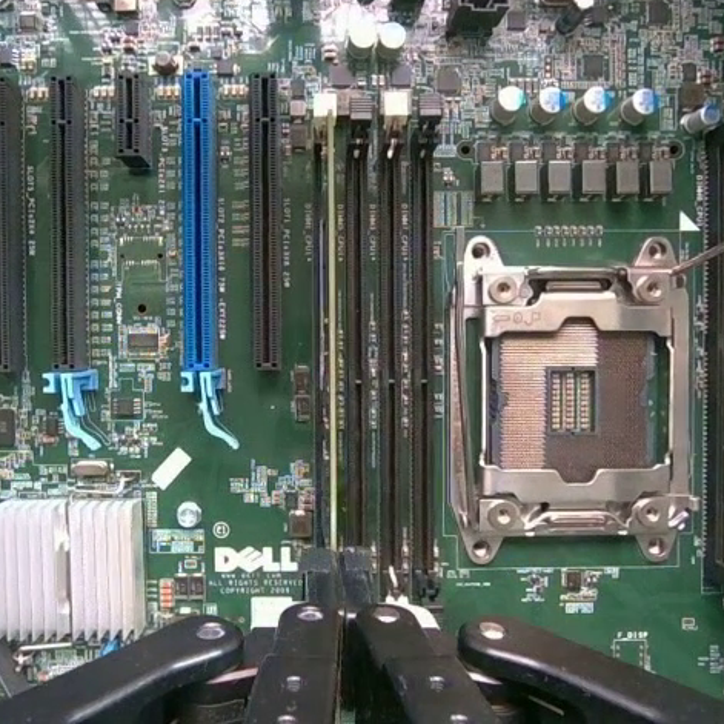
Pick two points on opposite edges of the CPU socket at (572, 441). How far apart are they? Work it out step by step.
Real size: about 8.3 cm
Edges: (570, 268), (574, 535)
Apparent size = sqrt((574 - 570)^2 + (535 - 268)^2) = 267 px
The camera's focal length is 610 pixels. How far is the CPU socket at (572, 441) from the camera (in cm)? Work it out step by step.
Depth = focal length * real size / apparent size = 610 * 8.3 / 267 = 19.0 cm
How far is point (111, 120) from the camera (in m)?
0.190
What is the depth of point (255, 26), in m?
0.190
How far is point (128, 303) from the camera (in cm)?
19.1
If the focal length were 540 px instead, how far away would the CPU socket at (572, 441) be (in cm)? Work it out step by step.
Depth = focal length * real size / apparent size = 540 * 8.3 / 267 = 16.8 cm
